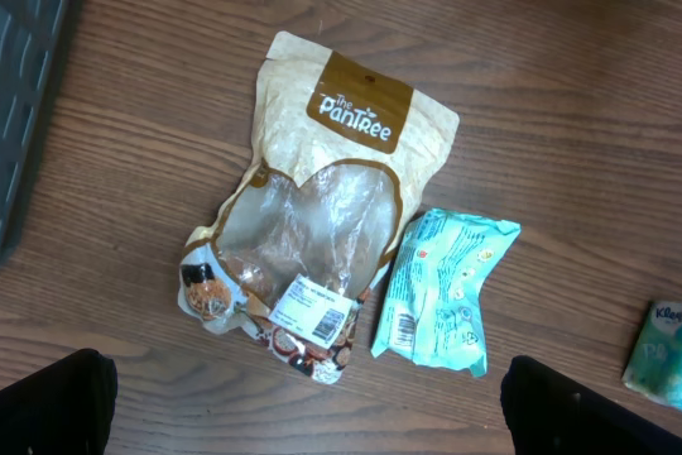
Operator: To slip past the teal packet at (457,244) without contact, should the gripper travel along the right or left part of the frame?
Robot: Left
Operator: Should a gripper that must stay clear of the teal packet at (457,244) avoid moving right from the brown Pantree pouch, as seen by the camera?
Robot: Yes
